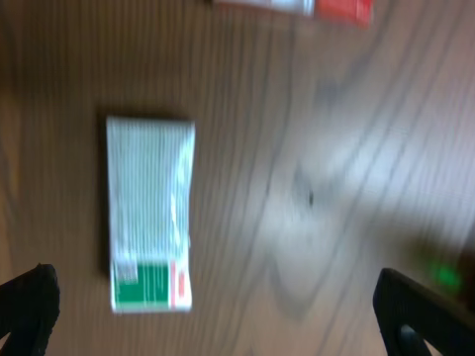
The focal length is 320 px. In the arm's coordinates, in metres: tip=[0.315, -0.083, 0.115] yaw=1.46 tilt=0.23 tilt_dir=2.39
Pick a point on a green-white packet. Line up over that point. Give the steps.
Green-white packet: pixel (149, 214)
Where the gripper would land: (192, 194)
Gap right in the image ≈ -0.025 m
Gap up in the image ≈ -0.010 m
Image right, in the arm's axes = (cos(yaw), sin(yaw)) = (cos(1.46), sin(1.46)) = (0.111, 0.994)
Image up, in the arm's axes = (-sin(yaw), cos(yaw)) = (-0.994, 0.111)
Move = gap right × image right + gap up × image up = -0.025 × (0.111, 0.994) + (-0.010) × (-0.994, 0.111) = (0.007, -0.026) m
Target = tip + move = (0.315, -0.083) + (0.007, -0.026) = (0.322, -0.109) m
Distance to move = √(0.007² + (-0.026)²) = 0.027 m
Lined up before moving (within 0.02 m)? 0.027 ≥ 0.02, so no
